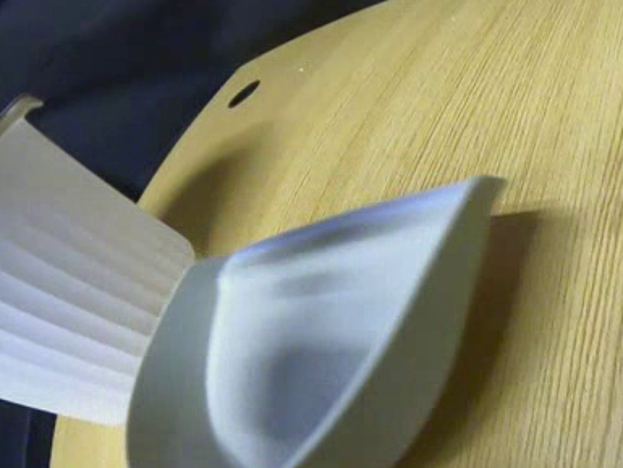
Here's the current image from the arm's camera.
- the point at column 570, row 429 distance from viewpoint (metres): 0.186
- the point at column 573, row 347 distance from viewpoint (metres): 0.208
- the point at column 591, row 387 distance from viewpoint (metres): 0.190
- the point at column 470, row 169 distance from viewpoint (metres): 0.337
